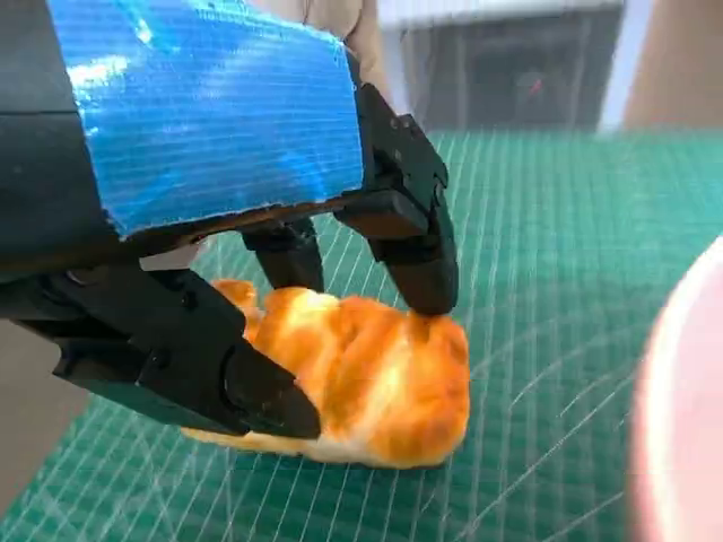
Taking depth into account, the bread seen at 362,378 and the spot at 613,505 are 3.8 in apart.
Judging by eye, the bread seen at 362,378 is 5.8 in from the camera.
The Euclidean distance from the spot at 428,405 to the spot at 337,281 measures 4.5 in.
The distance from the camera to the spot at 428,405 comes out to 5.7 in.
